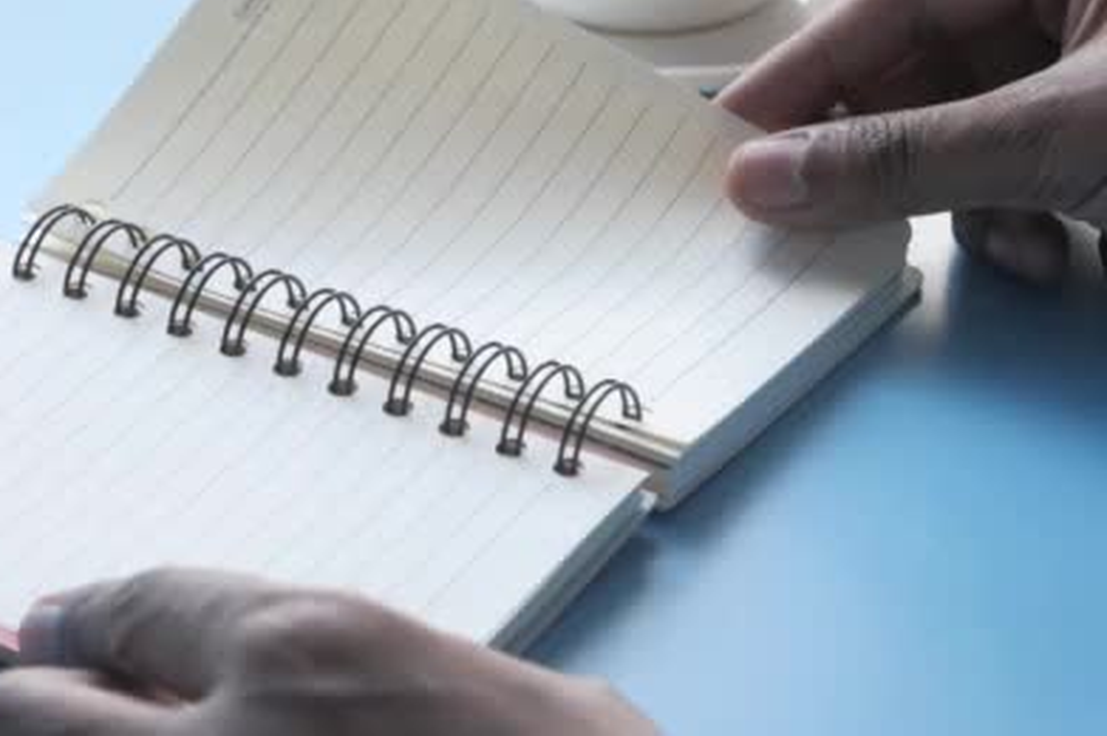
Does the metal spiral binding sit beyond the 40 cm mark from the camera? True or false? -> true
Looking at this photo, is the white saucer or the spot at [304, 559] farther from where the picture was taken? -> the white saucer
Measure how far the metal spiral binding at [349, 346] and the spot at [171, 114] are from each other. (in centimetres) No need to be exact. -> roughly 7 cm
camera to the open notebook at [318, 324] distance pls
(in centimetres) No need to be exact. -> roughly 67 cm
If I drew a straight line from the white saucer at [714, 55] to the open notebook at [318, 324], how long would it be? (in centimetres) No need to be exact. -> roughly 12 cm
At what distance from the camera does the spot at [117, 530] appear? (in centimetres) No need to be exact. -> roughly 62 cm
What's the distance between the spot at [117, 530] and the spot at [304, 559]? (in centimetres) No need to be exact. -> roughly 3 cm
